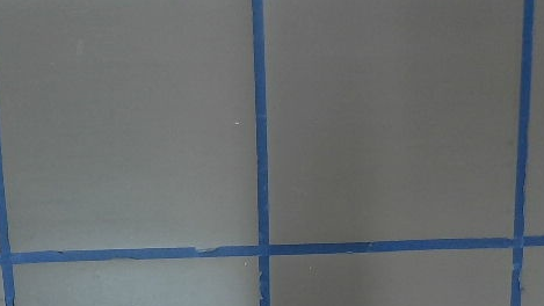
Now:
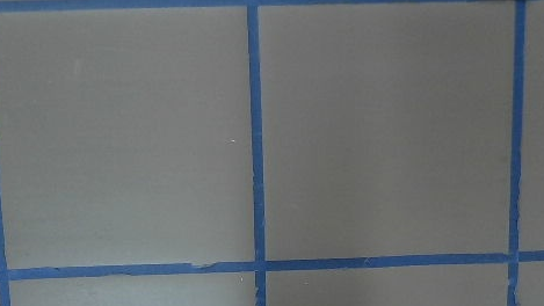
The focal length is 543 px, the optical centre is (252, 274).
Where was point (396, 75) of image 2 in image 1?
[402, 57]
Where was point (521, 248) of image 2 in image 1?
[526, 233]
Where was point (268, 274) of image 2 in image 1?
[271, 258]
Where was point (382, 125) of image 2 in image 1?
[387, 108]
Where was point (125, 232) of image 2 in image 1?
[129, 215]
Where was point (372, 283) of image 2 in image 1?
[376, 267]
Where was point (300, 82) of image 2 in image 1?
[305, 64]
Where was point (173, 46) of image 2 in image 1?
[176, 27]
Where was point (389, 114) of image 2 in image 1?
[394, 96]
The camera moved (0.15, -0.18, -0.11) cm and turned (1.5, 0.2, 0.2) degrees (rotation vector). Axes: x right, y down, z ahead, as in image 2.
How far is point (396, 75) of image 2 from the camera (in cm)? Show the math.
In image 1: (402, 57)
Lens distortion: small
Corrected for the turn = (402, 57) rotated by (-1.5, -0.2, -0.2) degrees = (398, 73)
Shift in x = 398 − 396 = 2 px, too small to triangulate
Depth ≈ 48.8 cm
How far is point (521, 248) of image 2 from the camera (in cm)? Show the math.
In image 1: (526, 233)
Lens distortion: small
Corrected for the turn = (526, 233) rotated by (-1.5, -0.2, -0.2) degrees = (523, 246)
Shift in x = 523 − 521 = 2 px, too small to triangulate
Depth ≈ 50.8 cm
